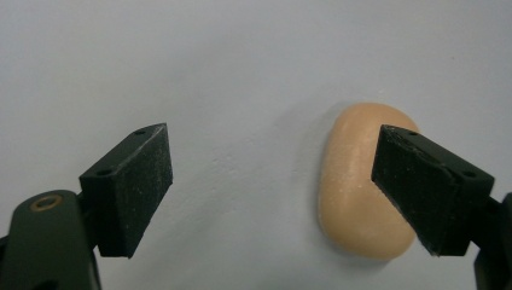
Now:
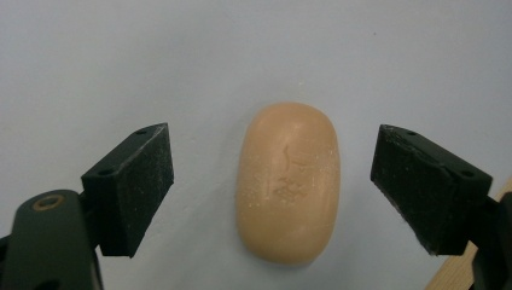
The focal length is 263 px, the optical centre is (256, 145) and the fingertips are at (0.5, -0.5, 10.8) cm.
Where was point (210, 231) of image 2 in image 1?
[285, 216]
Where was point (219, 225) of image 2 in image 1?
[294, 212]
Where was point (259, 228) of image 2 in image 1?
[347, 215]
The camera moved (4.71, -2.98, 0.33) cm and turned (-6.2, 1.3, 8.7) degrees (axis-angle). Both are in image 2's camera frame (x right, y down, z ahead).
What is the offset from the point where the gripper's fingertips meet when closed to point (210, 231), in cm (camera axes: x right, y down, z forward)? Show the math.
Match in image 1: (285, 216)
Lens distortion: small
Without the rotation = (285, 216) rotated by (6.2, -1.3, -8.7) degrees = (286, 182)
Shift in x = 286 - 210 = 76 px
Pixels from centre = 286 - 256 = 30 px
Depth = (focal length × move right - pixels from centre × move ahead) / shift = (263 × 4.71 - 30 × 0.33) / 76 = (1238.73 - 9.9) / 76 = 1228.83 / 76 = 16.2 cm
Right of the camera = (x - centre x) × depth / focal length = (210 - 256) × 16.2 / 263 = -2.8 cm
Down from the camera = (y - centre y) × depth / focal length = (231 - 145) × 16.2 / 263 = 5.3 cm
Offset = (right, down, depth) - fingertips = (-2.8, 5.3, 16.2) - (0.5, -0.5, 10.8) = (-3.3, 5.8, 5.4) cm
Between the fingers? no
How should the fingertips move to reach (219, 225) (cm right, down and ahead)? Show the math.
Match in image 1: (294, 212)
Lens distortion: small
Without the rotation = (294, 212) rotated by (6.2, -1.3, -8.7) degrees = (295, 176)
Shift in x = 295 - 219 = 76 px
Pixels from centre = 295 - 256 = 39 px
Depth = (focal length × move right - pixels from centre × move ahead) / shift = (263 × 4.71 - 39 × 0.33) / 76 = (1238.73 - 12.87) / 76 = 1225.86 / 76 = 16.1 cm
Right of the camera = (x - centre x) × depth / focal length = (219 - 256) × 16.1 / 263 = -2.3 cm
Down from the camera = (y - centre y) × depth / focal length = (225 - 145) × 16.1 / 263 = 4.9 cm
Offset = (right, down, depth) - fingertips = (-2.3, 4.9, 16.1) - (0.5, -0.5, 10.8) = (-2.8, 5.4, 5.3) cm
Between the fingers? no
